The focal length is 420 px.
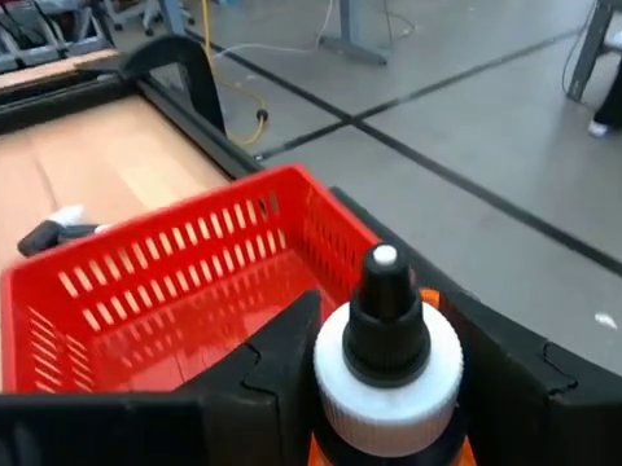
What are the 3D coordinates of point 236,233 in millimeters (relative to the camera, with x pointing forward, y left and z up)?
(242, 42, 0)

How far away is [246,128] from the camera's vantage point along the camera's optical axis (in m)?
2.12

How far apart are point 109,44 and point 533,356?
2151 mm

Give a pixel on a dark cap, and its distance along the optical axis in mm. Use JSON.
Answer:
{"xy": [384, 311], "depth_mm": 68}

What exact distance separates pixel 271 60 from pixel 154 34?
1.06 m

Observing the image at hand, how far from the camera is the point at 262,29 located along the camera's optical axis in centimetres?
330.3

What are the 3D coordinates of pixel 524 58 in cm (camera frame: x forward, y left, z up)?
(252.7, -133.1, 108.9)

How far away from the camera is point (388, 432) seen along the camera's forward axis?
70mm

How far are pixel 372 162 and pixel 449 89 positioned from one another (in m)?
0.84

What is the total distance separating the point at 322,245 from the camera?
23.3 cm

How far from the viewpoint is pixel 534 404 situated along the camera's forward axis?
60mm

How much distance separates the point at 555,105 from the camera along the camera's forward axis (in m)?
2.06

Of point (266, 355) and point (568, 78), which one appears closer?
point (266, 355)

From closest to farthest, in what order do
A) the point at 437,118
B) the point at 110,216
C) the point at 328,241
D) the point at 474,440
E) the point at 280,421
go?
the point at 280,421 < the point at 474,440 < the point at 328,241 < the point at 110,216 < the point at 437,118

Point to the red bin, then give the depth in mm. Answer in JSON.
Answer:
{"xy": [169, 291], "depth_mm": 239}

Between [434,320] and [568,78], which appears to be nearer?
[434,320]

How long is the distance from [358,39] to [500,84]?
103.2 centimetres

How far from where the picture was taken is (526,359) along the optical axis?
6.5 cm

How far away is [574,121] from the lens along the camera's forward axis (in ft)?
6.38
